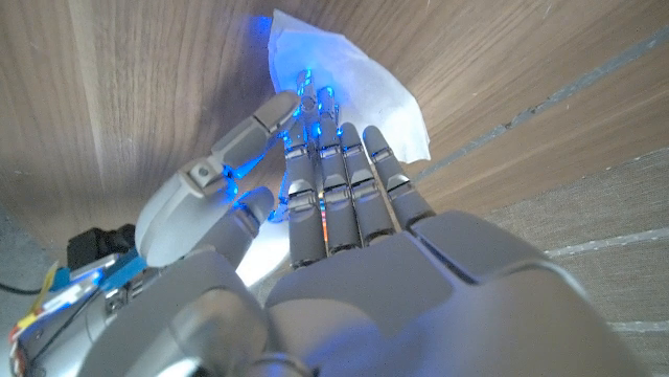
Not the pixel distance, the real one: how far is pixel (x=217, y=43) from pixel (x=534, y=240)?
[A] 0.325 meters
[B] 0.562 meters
[B]
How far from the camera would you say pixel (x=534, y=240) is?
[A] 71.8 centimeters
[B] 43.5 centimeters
[B]
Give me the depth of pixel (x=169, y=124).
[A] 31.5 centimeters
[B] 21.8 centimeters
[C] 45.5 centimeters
[B]
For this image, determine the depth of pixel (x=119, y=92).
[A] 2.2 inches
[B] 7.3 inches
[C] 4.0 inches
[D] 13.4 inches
[B]
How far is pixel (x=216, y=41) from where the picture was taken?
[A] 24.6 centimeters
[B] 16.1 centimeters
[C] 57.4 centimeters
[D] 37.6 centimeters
[B]
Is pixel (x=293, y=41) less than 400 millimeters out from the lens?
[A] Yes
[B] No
[A]
